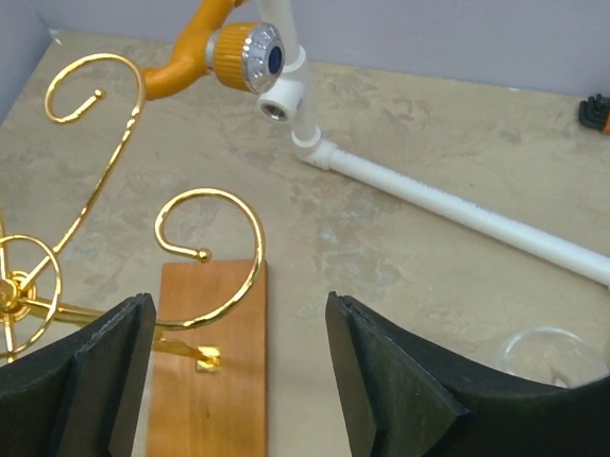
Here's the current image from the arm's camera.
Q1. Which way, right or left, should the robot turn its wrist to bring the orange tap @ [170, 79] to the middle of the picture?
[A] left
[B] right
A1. [A] left

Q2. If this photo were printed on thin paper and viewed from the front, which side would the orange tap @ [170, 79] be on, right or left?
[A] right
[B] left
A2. [B] left

